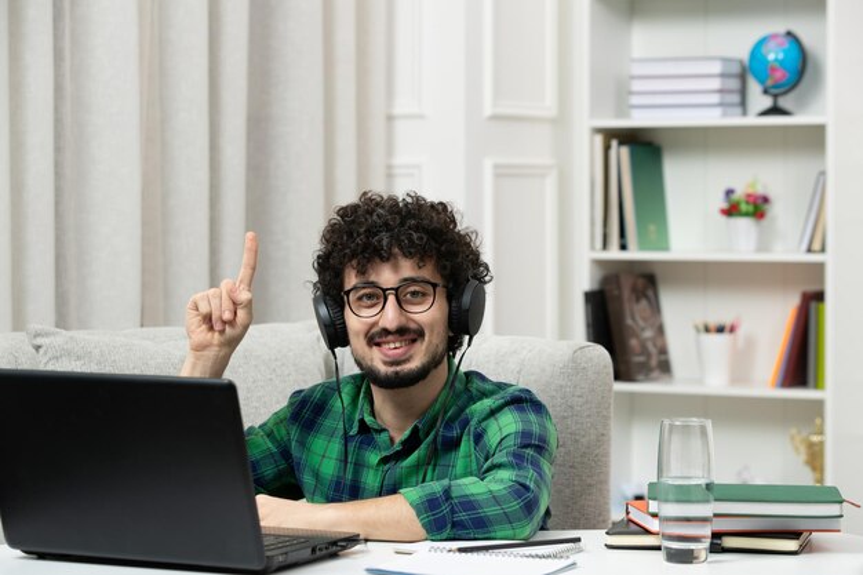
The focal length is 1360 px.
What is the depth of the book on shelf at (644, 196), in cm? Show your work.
Edge pixels: (639, 143), (648, 250)
Physical size ~ 30.2 cm
Size in the image = sqrt((648 - 639)**2 + (250 - 143)**2) = 107 px
Depth = focal length * physical size / size in the image = 1360 * 30.2 / 107 = 383.9 cm
